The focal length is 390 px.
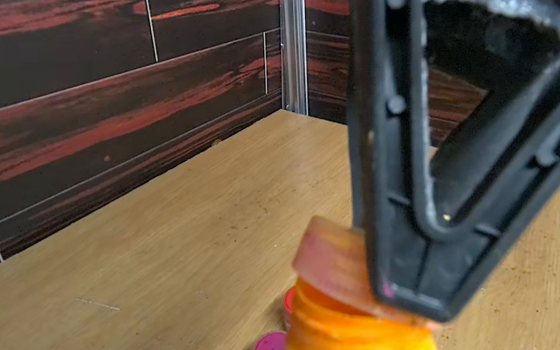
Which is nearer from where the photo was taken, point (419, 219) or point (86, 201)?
point (419, 219)

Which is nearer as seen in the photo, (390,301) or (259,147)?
(390,301)

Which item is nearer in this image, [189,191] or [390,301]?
[390,301]

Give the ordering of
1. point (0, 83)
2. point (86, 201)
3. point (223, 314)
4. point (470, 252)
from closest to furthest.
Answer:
point (470, 252) < point (223, 314) < point (0, 83) < point (86, 201)

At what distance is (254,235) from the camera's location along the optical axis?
47.2 cm

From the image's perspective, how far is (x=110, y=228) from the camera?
508 mm

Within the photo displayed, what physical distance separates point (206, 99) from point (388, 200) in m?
0.605

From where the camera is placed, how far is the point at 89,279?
44.1 centimetres

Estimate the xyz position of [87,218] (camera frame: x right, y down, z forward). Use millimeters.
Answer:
(-226, 48, 530)

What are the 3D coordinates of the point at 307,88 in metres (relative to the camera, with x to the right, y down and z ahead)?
(0.062, -0.163, 0.780)

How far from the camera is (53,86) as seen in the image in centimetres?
47.0

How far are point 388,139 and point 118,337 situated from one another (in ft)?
1.227

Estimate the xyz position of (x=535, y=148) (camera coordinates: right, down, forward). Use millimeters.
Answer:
(41, -4, 56)

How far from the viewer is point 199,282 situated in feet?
1.380

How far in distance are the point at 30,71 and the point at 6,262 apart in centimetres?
18.8

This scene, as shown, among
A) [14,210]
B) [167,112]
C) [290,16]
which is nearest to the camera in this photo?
[14,210]

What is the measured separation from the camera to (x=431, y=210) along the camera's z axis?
63 mm

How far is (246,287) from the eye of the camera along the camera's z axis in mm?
407

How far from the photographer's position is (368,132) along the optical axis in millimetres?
63

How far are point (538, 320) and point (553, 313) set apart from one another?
0.020 metres

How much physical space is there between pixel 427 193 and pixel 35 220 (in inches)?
20.86

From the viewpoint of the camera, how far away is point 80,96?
49.5cm

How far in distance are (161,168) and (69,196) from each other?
0.126 m
